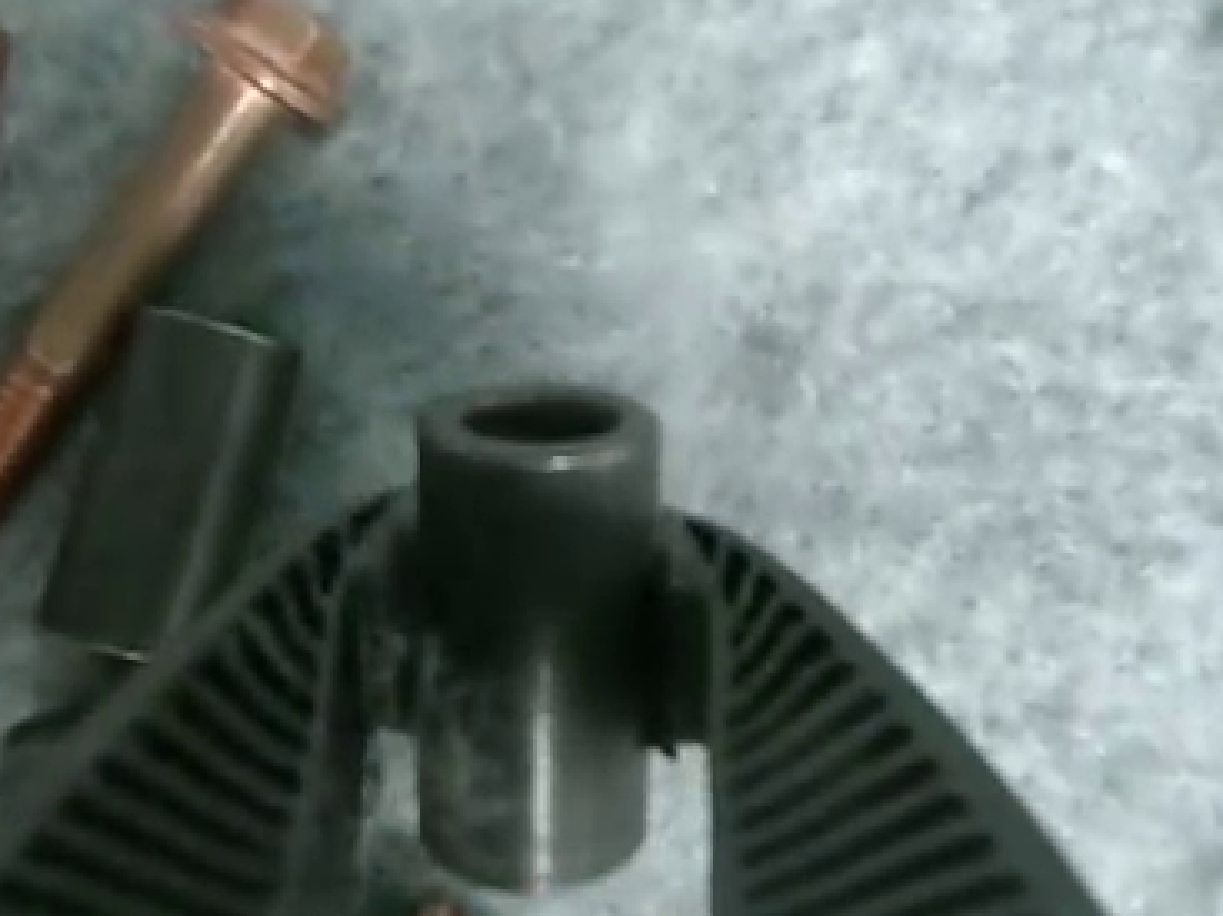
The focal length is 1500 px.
Prompt: What's the span of the dark cylindrical metal sleeve seen at (538,477) along its longest direction? No need to be exact. Spell it out.
Response: Thirty-nine millimetres.

Prompt: What's the z-distance of the dark cylindrical metal sleeve seen at (538,477) from the camera? No need to be exact. Spell it out.
Response: One hundred nine millimetres.

Prompt: Work out how far the bolt seen at (281,61) is from the dark cylindrical metal sleeve seen at (538,477). No need to be exact. Spell it out.
Response: Sixty-five millimetres.

Prompt: what is distance of the bolt seen at (281,61) to the camera
No need to be exact. Spell it out.
Response: One hundred fifty-four millimetres.

Prompt: Estimate the dark cylindrical metal sleeve seen at (538,477)'s real width, not how big it looks in the image. No need to be exact. Spell it out.
Response: Seventeen millimetres.

